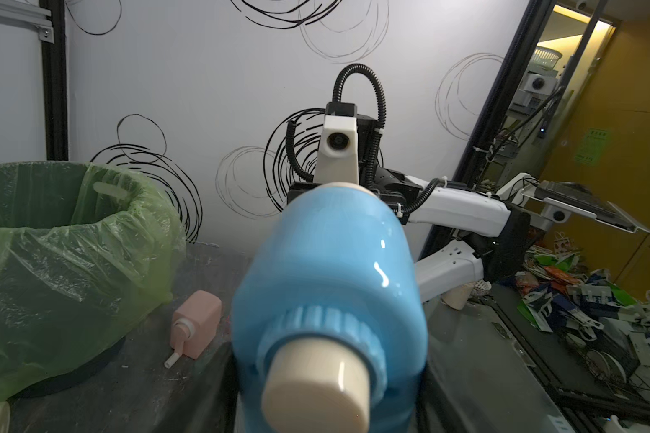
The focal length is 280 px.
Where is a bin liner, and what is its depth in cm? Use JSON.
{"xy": [56, 244], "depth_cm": 28.3}
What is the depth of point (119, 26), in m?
0.634
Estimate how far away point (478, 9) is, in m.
0.634
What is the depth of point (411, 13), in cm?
63.5
